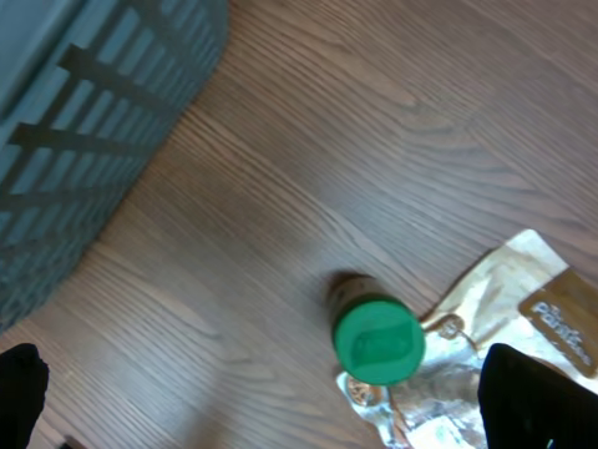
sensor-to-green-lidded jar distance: 30.2 cm
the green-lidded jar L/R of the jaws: right
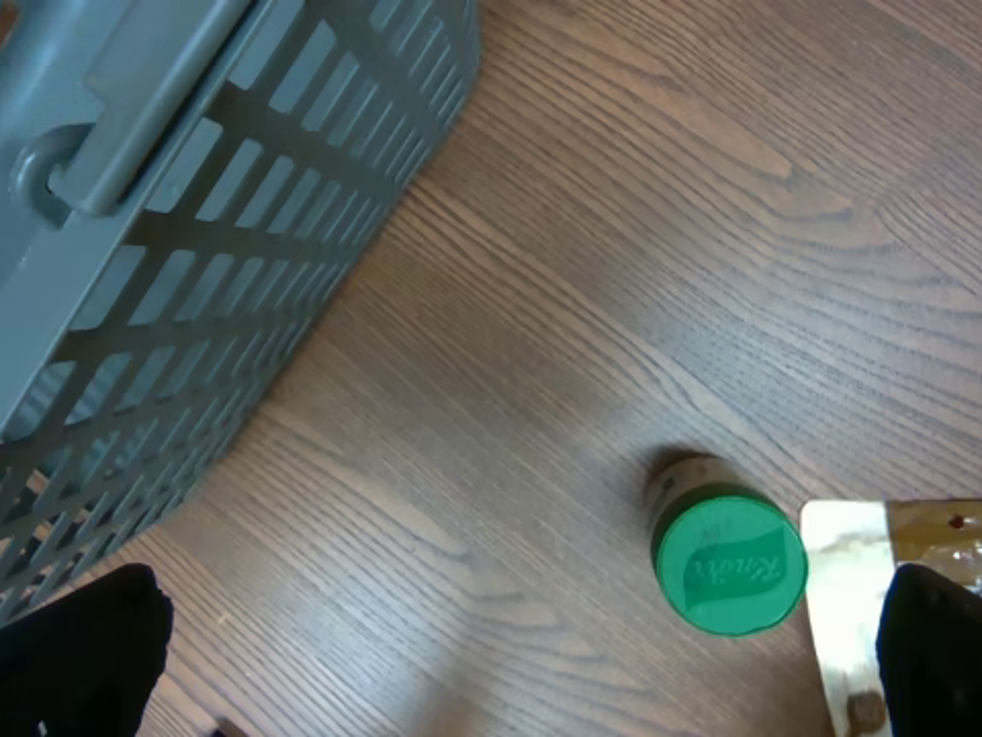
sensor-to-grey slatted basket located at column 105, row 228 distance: 14.1 cm
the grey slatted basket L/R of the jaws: left
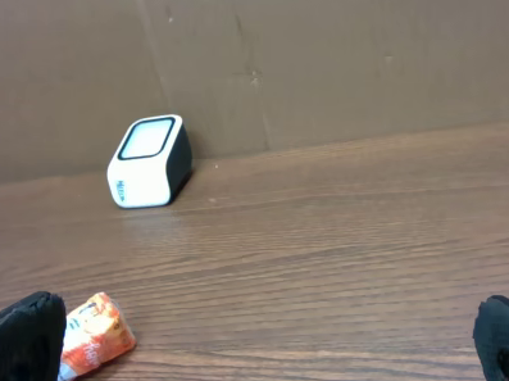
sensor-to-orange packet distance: 31.3 cm
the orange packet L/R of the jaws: left
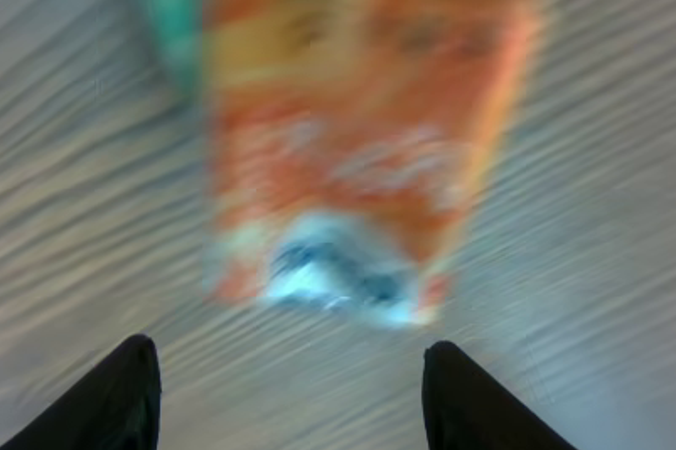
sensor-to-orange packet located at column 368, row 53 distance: 8.9 cm
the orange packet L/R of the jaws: right
